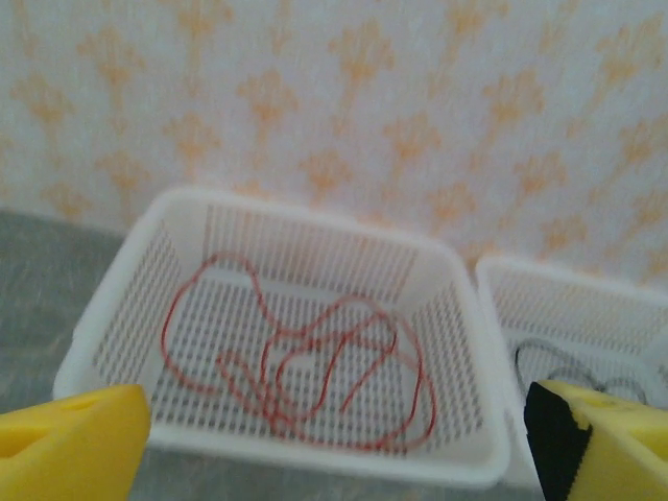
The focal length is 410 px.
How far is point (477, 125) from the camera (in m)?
0.390
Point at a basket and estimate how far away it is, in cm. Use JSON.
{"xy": [311, 260], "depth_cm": 49.7}
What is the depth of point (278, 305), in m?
0.488
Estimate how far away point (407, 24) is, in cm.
33.2
